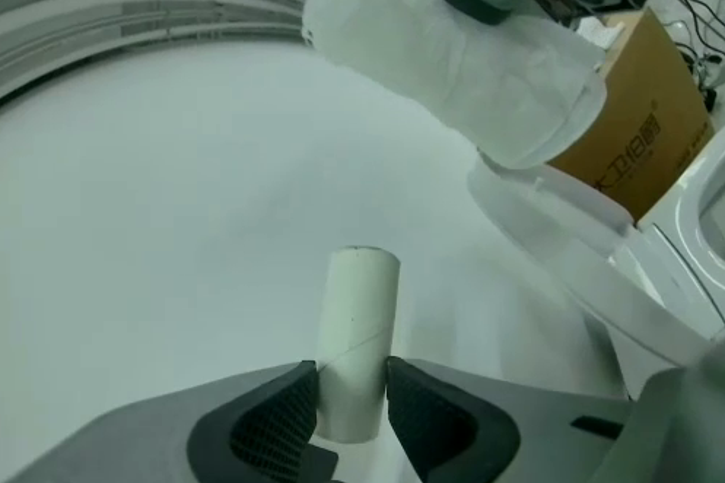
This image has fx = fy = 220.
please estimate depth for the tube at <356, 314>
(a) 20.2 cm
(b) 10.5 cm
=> b
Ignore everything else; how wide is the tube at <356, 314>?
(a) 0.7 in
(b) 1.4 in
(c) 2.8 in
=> b
